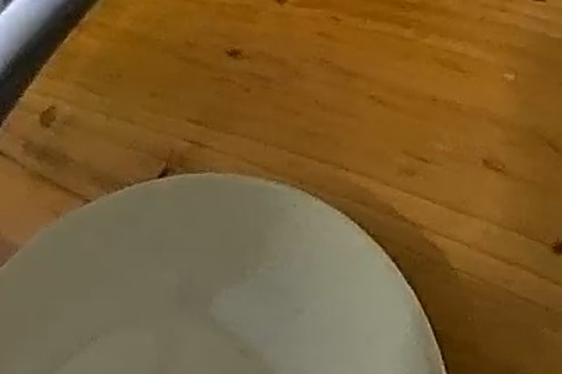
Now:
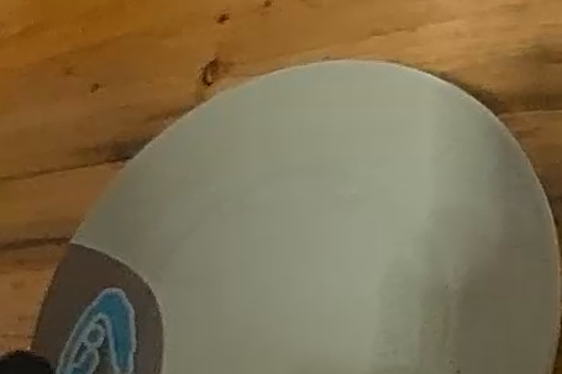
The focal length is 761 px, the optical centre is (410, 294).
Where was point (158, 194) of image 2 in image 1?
out of view
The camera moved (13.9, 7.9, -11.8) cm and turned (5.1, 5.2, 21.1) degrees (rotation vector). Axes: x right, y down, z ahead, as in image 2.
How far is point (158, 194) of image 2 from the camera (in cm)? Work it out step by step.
In image 1: out of view, so can't triangulate
Depth ≈ 21.1 cm
